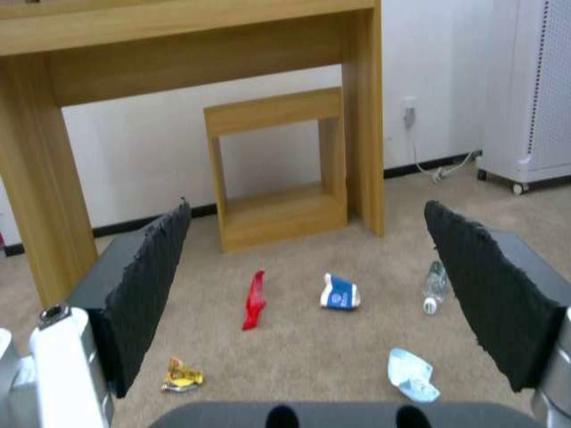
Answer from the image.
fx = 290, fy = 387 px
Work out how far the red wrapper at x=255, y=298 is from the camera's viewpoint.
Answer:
About 91.7 centimeters.
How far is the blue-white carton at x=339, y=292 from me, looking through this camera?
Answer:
About 85.8 centimeters.
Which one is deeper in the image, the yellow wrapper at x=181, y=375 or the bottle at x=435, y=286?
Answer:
The bottle.
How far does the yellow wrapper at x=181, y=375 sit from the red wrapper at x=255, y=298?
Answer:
About 28.5 centimeters.
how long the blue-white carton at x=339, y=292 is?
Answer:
About 11.5 centimeters.
